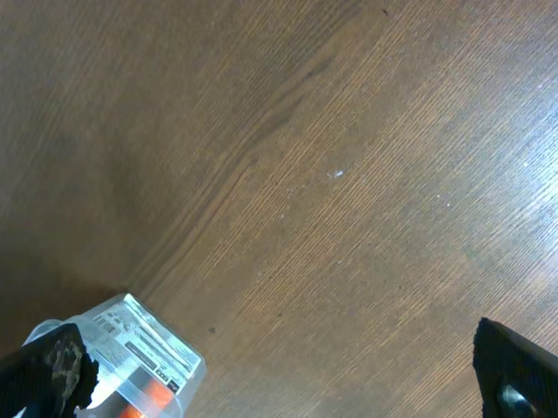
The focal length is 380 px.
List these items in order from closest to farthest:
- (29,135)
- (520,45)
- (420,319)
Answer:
1. (520,45)
2. (420,319)
3. (29,135)

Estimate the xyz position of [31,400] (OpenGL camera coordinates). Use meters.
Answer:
(-0.049, -0.038, -0.072)

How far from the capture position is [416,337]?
12.34 inches

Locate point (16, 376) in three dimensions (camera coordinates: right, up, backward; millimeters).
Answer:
(-49, -31, -68)

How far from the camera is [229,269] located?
334 millimetres

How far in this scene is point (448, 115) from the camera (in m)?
0.282

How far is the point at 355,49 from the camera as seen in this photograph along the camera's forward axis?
0.285 metres

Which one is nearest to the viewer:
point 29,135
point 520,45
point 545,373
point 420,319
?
point 545,373

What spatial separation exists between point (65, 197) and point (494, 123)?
37.2cm

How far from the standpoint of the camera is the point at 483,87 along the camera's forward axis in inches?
10.81

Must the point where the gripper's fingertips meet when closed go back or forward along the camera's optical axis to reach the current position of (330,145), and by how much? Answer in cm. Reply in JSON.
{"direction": "forward", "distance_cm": 20.5}

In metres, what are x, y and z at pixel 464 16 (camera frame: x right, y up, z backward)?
(0.131, 0.136, -0.269)

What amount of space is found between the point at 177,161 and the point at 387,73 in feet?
0.607

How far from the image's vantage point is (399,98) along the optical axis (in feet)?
0.937

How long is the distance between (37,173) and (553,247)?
0.446m

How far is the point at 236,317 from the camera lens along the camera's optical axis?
0.340 meters

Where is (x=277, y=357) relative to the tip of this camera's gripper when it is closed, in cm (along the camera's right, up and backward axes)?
(0.2, -9.9, -24.5)

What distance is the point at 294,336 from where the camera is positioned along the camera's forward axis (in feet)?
1.092

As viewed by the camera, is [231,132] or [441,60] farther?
[231,132]

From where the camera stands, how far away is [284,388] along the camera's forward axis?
0.343m

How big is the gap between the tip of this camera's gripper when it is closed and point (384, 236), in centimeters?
22.8

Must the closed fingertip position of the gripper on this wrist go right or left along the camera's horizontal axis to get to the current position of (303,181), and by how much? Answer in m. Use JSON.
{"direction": "right", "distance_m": 0.024}

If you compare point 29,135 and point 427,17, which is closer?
point 427,17

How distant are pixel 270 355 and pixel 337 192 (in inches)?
6.31

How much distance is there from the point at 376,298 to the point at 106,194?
25.7 cm

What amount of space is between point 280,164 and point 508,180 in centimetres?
17.0

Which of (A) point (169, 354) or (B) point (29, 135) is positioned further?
(B) point (29, 135)
